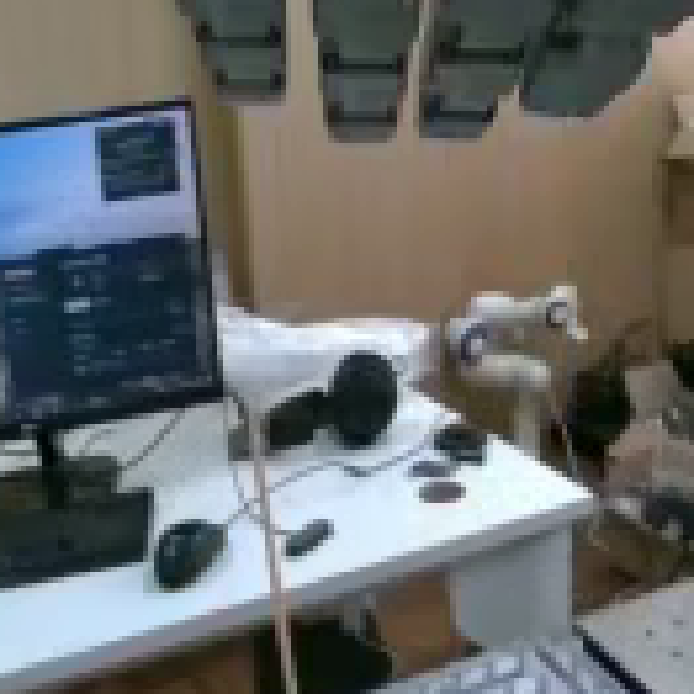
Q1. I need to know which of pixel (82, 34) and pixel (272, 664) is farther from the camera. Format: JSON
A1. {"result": "pixel (82, 34)"}

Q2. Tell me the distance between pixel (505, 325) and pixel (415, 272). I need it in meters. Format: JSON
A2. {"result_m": 0.38}

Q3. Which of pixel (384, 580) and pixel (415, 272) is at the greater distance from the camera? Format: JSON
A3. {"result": "pixel (415, 272)"}

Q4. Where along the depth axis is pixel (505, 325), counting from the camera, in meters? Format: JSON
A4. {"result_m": 2.85}

